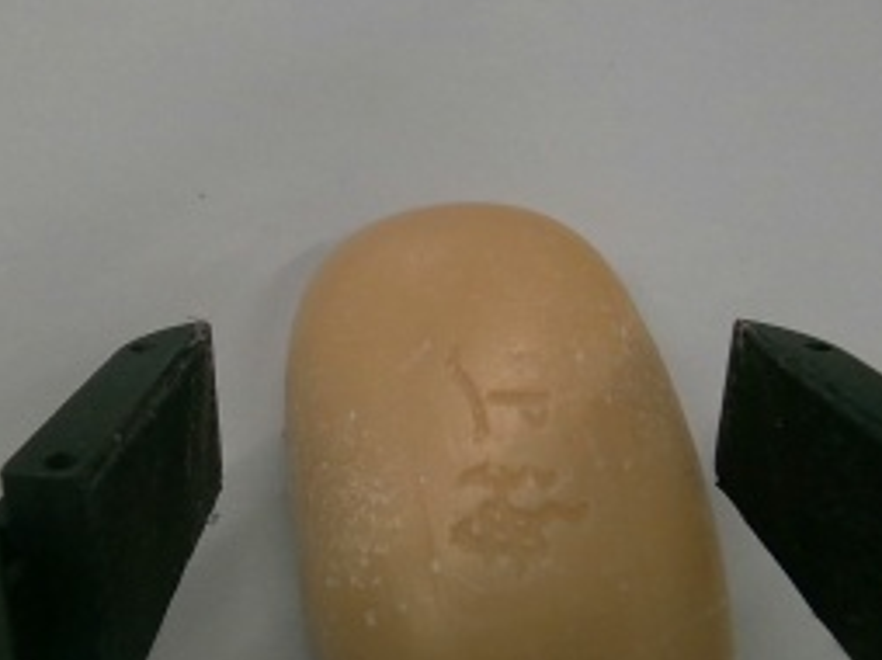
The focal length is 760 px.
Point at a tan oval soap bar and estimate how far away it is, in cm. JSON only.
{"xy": [512, 578], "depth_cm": 9.2}
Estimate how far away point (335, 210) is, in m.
0.147
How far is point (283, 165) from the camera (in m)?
0.151
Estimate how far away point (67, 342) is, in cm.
13.4
